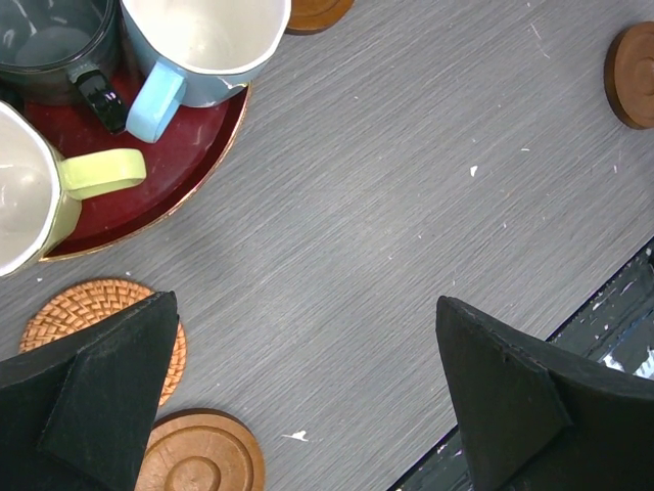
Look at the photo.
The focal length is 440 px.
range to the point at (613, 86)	45.9 centimeters
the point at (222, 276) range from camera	33.5 centimeters
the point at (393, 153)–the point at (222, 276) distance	17.8 centimeters
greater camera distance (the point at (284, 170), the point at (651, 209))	The point at (651, 209)
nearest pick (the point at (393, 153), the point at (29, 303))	The point at (29, 303)
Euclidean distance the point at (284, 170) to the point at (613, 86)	36.1 centimeters
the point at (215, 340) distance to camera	33.5 centimeters
